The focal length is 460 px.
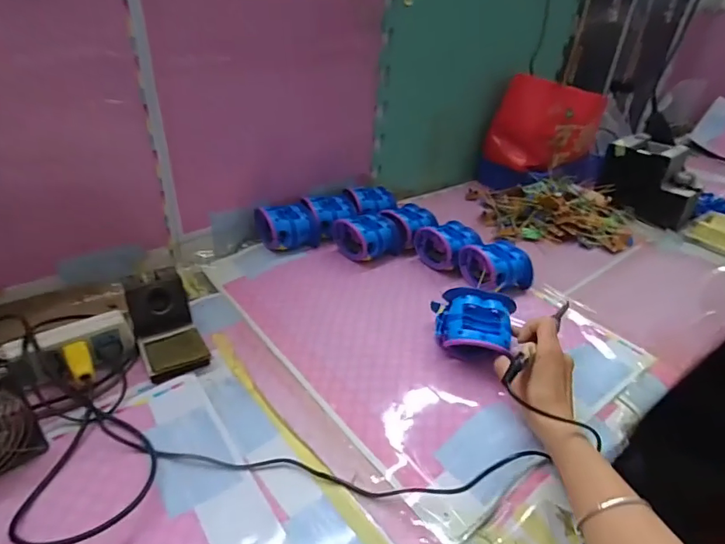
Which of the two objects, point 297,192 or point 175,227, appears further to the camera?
point 297,192

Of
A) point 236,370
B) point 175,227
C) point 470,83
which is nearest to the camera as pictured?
point 236,370

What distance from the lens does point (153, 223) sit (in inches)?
27.16

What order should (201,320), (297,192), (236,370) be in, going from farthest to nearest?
(297,192)
(201,320)
(236,370)

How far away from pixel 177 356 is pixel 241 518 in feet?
0.72

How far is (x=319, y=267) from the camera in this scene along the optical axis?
2.504 ft

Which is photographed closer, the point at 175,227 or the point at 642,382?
the point at 642,382

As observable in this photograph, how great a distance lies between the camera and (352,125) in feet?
2.85

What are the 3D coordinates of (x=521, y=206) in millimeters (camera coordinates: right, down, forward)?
(324, -132, 941)

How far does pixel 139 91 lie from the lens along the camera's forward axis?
0.60m

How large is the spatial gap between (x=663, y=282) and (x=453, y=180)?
0.49 m

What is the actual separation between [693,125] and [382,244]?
4.957 ft

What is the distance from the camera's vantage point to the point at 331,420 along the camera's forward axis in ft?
1.69

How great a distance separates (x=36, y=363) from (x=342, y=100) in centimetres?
62.2

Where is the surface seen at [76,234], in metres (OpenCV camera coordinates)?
(-0.393, -0.052, 0.636)

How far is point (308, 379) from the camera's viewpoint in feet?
1.85

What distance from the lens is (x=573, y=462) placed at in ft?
1.36

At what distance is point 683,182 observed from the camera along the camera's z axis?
950 mm

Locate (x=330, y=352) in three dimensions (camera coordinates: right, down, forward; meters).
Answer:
(-0.041, 0.104, 0.596)

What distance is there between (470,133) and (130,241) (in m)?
0.76

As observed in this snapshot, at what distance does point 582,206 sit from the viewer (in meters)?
0.92

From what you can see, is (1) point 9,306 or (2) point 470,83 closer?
(1) point 9,306

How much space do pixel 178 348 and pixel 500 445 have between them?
0.39 meters
